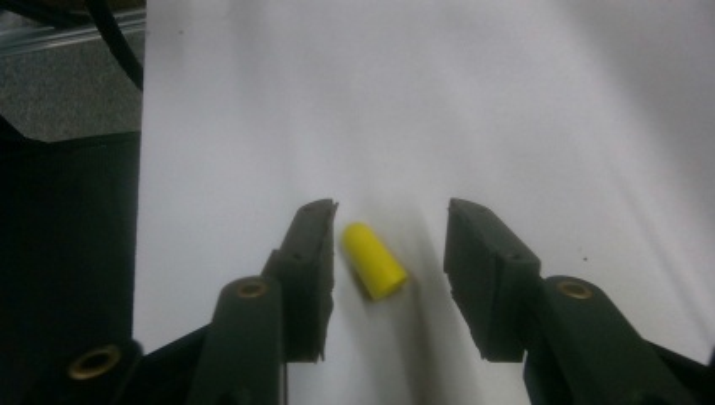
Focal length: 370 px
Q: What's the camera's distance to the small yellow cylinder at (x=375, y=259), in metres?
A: 0.114 metres.
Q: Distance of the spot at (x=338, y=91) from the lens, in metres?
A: 0.148 metres.
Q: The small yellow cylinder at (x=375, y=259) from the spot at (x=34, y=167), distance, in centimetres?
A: 24.0 centimetres.
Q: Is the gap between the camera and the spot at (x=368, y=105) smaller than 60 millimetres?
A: No.
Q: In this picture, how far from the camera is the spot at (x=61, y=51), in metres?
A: 1.028 metres.
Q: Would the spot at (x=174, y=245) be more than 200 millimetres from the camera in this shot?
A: No.
